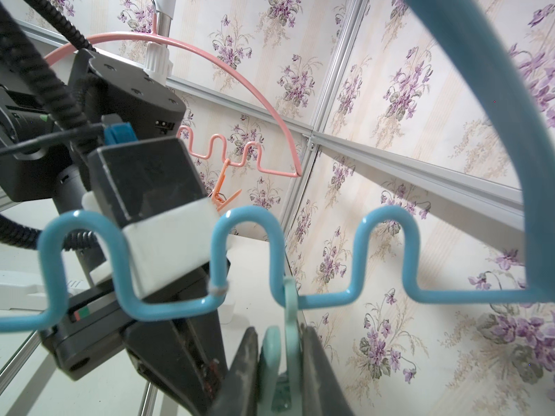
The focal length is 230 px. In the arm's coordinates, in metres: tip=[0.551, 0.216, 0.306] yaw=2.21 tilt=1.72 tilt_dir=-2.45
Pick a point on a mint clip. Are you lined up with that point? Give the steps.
Mint clip: pixel (290, 316)
Going straight down, the gripper lands at: (279, 339)
Gap right in the image ≈ -0.003 m
Gap up in the image ≈ -0.010 m (measured parallel to the ground, though from here the point appears above the landing spot)
Image right, in the arm's axes = (cos(yaw), sin(yaw)) = (cos(2.21), sin(2.21)) = (-0.597, 0.803)
Image up, in the arm's axes = (-sin(yaw), cos(yaw)) = (-0.803, -0.597)
Move = gap right × image right + gap up × image up = -0.003 × (-0.597, 0.803) + (-0.010) × (-0.803, -0.597) = (0.010, 0.004) m
Goal = tip + move = (0.551, 0.216) + (0.010, 0.004) = (0.561, 0.220) m
Distance to move = √(0.010² + 0.004²) = 0.011 m
Lined up (within 0.02 m)? 0.011 < 0.02, so yes
